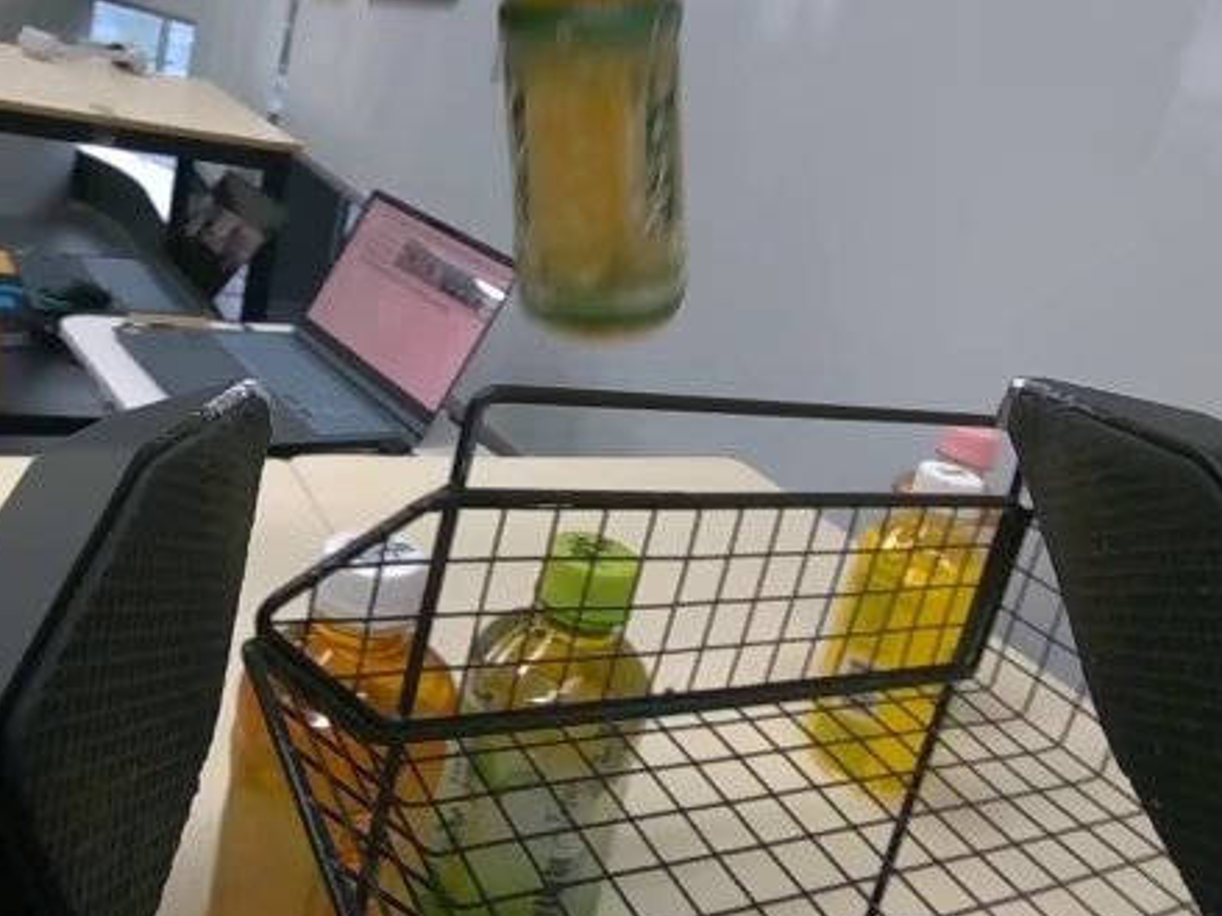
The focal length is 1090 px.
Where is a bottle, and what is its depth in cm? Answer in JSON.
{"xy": [591, 23], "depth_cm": 30.9}
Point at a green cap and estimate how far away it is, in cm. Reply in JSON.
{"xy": [591, 572], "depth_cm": 31.0}
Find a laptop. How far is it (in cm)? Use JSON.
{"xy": [363, 377], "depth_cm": 110.5}
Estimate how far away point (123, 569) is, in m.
0.07
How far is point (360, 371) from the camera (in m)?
1.11
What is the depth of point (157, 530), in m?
0.07
